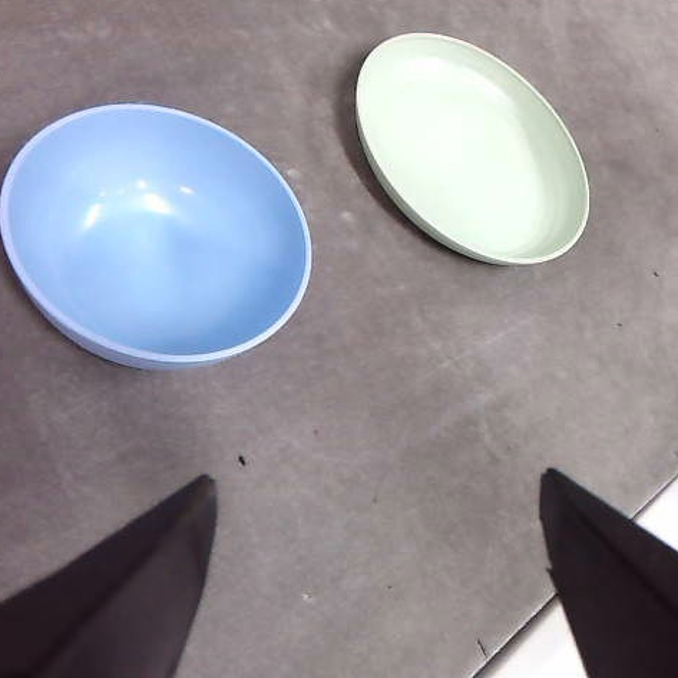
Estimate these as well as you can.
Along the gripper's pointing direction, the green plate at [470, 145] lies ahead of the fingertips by 42 centimetres.
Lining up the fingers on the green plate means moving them 7 centimetres to the right and 3 centimetres up.
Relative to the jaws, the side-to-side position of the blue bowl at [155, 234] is 12 centimetres to the left.
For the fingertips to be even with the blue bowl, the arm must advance 23 centimetres.
